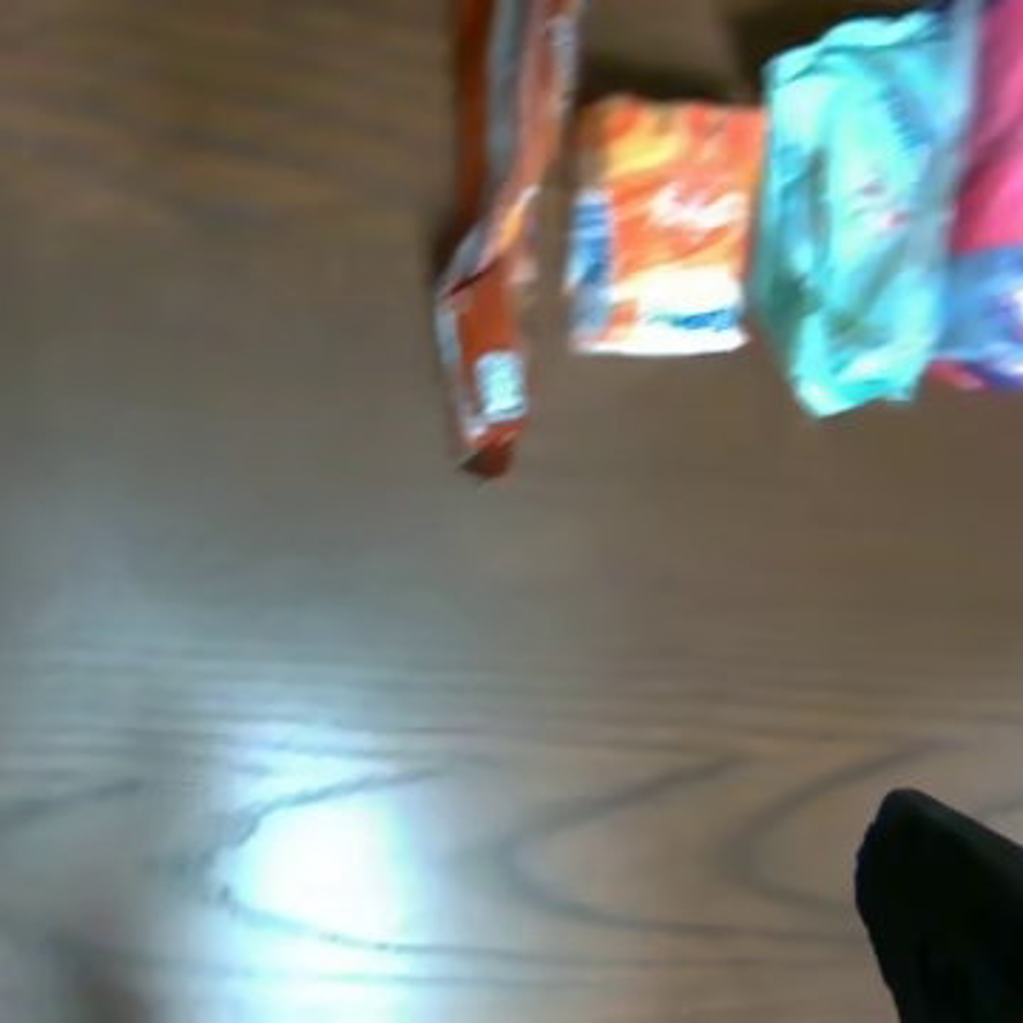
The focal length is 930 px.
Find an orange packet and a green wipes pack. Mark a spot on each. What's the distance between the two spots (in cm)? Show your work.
Orange packet: at (672, 154), depth ≈ 26.7 cm
Green wipes pack: at (873, 86), depth ≈ 26.1 cm
Offset across the image ≈ 5.9 cm
Depth offset = 26.7 − 26.1 = 0.6 cm
Total distance = √(offset across the image² + depth offset²) = √(5.9² + 0.6²) = 5.9 cm
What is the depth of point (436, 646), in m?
0.320
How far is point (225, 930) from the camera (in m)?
0.327
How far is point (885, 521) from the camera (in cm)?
34.1
